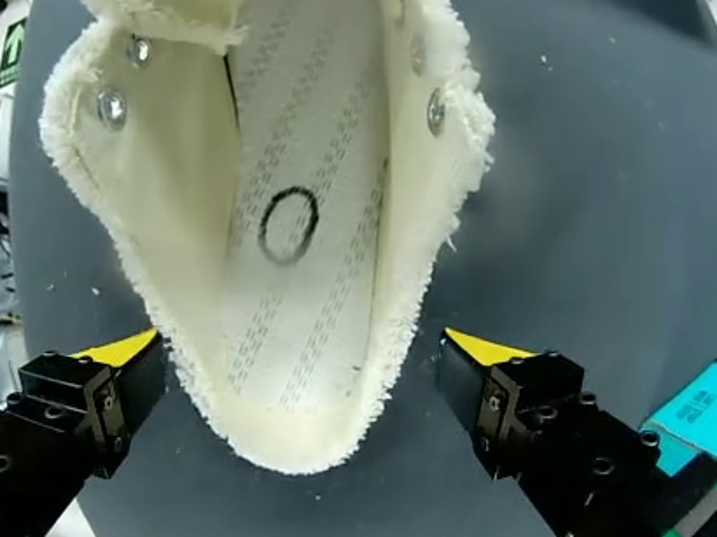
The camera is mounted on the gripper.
<question>How far off is point (263, 216) from the shoe at (266, 125)?</question>
<answer>~0.041 metres</answer>
<question>How far off is point (193, 224) from point (266, 14)?</question>
<answer>~0.115 metres</answer>
<question>How far off is point (91, 140) from point (13, 77)?</question>
<answer>~1.418 metres</answer>
